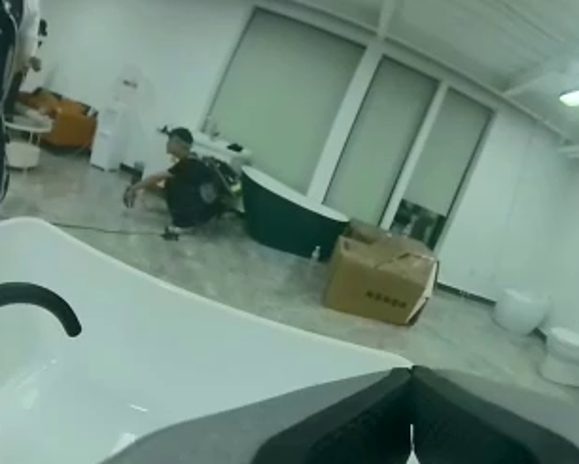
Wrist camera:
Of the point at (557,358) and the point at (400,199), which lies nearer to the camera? the point at (557,358)
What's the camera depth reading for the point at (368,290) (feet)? around 7.0 ft
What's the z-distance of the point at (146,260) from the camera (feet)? around 6.9 ft
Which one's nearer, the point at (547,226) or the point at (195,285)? the point at (195,285)
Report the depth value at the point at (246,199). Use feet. around 10.2 ft
